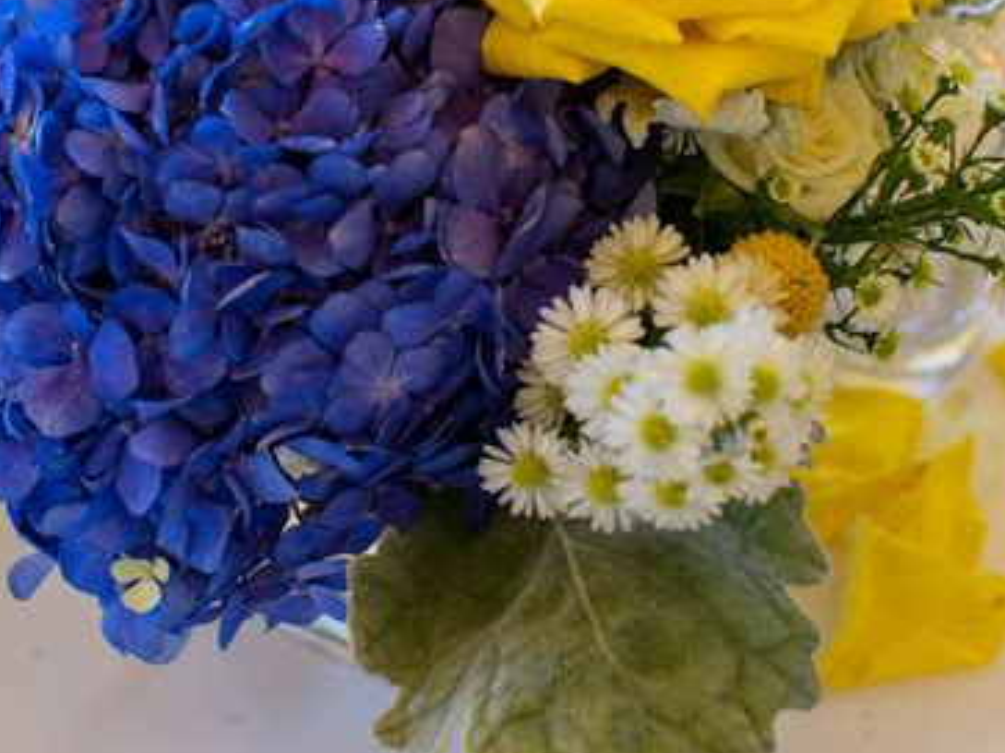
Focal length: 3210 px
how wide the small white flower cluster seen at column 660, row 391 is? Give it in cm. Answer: 5.7
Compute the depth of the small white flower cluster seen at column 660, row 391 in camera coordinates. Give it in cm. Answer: 54.1
